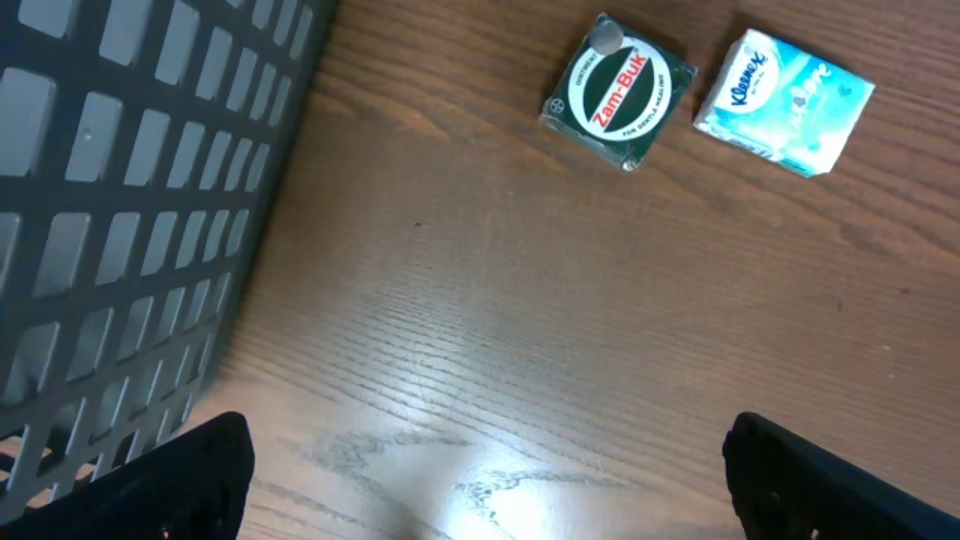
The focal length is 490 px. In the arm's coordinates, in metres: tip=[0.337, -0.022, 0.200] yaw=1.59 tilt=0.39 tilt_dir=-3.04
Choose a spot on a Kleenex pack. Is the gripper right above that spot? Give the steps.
Kleenex pack: pixel (785, 104)
Where the gripper would land: (494, 303)
Error right in the picture ≈ 0.154 m
Error up in the picture ≈ 0.114 m
Picture right, in the arm's axes = (cos(yaw), sin(yaw)) = (cos(1.59), sin(1.59)) = (-0.019, 1.000)
Picture up, in the arm's axes = (-sin(yaw), cos(yaw)) = (-1.000, -0.019)
Move = error right * picture right + error up * picture up = 0.154 * (-0.019, 1.000) + 0.114 * (-1.000, -0.019) = (-0.117, 0.152) m
New position = tip + move = (0.337, -0.022) + (-0.117, 0.152) = (0.220, 0.130) m
Length of the move = sqrt((-0.117)^2 + 0.152^2) = 0.192 m
Lined up (within 0.02 m)? 0.192 >= 0.02, so no
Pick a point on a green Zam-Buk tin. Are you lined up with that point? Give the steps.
Green Zam-Buk tin: pixel (615, 99)
Where the gripper would land: (494, 303)
Error right in the picture ≈ 0.065 m
Error up in the picture ≈ 0.117 m
Picture right, in the arm's axes = (cos(yaw), sin(yaw)) = (cos(1.59), sin(1.59)) = (-0.019, 1.000)
Picture up, in the arm's axes = (-sin(yaw), cos(yaw)) = (-1.000, -0.019)
Move = error right * picture right + error up * picture up = 0.065 * (-0.019, 1.000) + 0.117 * (-1.000, -0.019) = (-0.118, 0.063) m
New position = tip + move = (0.337, -0.022) + (-0.118, 0.063) = (0.219, 0.041) m
Length of the move = sqrt((-0.118)^2 + 0.063^2) = 0.134 m
Lined up (within 0.02 m)? 0.134 >= 0.02, so no
